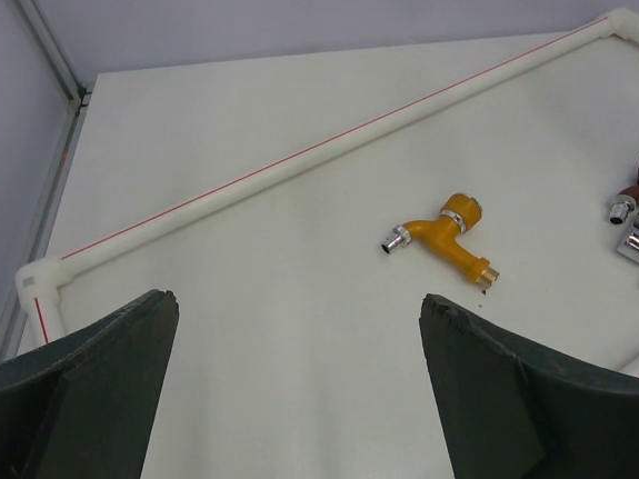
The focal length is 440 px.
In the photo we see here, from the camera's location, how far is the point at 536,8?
0.673m

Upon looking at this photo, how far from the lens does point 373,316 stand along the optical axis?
16.57 inches

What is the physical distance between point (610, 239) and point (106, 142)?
0.619m

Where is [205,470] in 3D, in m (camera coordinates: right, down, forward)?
(-0.093, 0.187, 0.344)

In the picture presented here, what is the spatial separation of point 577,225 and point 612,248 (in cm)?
4.1

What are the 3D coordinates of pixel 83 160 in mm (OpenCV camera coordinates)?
(-307, -103, 558)

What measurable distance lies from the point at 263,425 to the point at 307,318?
0.105 metres

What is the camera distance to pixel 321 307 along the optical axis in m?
0.427

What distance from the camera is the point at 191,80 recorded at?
649 mm

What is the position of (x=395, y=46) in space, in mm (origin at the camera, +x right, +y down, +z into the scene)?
(117, -301, 688)

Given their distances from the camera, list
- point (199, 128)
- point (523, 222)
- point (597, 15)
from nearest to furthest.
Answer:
1. point (523, 222)
2. point (199, 128)
3. point (597, 15)

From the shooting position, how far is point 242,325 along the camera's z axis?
41.9cm

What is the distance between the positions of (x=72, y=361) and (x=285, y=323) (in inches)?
13.37

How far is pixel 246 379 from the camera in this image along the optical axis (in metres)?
0.387

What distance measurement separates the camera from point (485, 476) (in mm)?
98

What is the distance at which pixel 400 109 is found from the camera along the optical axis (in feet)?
1.875

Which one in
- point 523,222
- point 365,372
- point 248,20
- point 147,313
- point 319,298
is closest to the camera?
point 147,313

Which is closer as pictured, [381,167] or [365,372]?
[365,372]

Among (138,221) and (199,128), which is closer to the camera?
(138,221)

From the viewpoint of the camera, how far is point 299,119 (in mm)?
591

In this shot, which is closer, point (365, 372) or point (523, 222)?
point (365, 372)

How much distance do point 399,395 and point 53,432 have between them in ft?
1.117

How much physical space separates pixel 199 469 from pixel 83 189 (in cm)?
36.4
